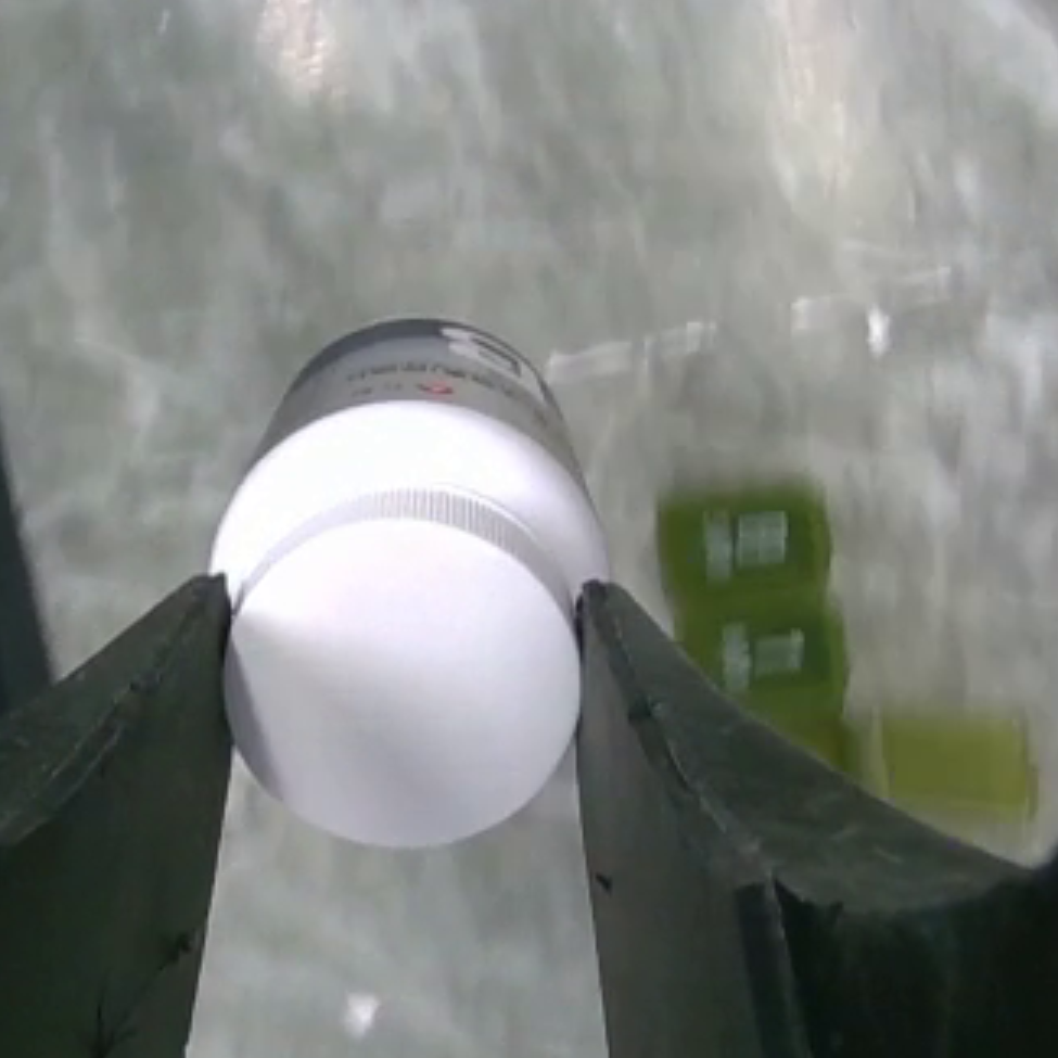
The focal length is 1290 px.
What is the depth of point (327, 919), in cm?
37.6
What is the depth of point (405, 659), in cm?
13.5
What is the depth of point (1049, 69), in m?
0.320
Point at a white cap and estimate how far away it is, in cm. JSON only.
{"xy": [402, 672], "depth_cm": 13.6}
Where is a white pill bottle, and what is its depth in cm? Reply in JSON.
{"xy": [408, 555], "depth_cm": 13.2}
